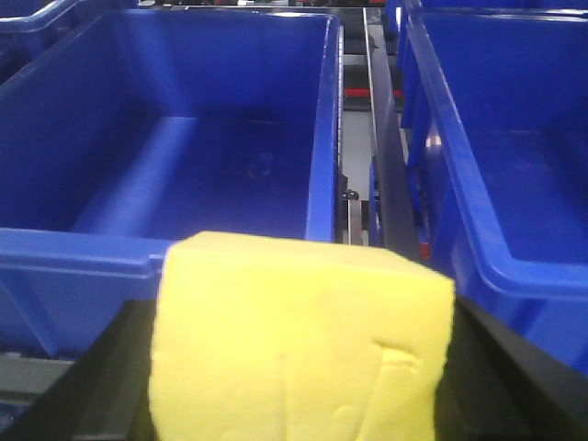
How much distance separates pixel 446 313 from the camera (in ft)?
0.27

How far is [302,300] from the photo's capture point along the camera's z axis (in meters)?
0.08

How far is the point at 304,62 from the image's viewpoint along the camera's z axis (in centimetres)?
66.0

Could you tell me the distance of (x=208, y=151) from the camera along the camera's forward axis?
679 mm

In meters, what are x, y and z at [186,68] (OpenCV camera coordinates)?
(-0.160, -0.207, 0.689)

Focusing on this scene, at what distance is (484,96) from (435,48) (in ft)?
0.35

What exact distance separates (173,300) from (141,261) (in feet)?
0.73

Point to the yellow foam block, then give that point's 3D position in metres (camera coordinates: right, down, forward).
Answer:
(299, 341), at (0.001, 0.023, 0.078)

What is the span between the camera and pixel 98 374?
0.08m

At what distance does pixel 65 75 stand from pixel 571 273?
0.57 m

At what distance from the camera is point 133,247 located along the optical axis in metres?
0.29

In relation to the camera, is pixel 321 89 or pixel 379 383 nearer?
pixel 379 383

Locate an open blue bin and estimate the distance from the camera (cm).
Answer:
[212, 156], 66.6 cm

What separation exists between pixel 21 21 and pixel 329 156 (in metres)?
0.41

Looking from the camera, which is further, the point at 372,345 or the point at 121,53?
the point at 121,53

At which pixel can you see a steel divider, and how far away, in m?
(390, 184), 0.561 m

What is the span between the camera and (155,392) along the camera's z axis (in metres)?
0.08

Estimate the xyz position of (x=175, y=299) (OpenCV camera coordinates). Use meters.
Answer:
(-0.020, 0.016, 0.079)

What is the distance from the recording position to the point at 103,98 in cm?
64.8
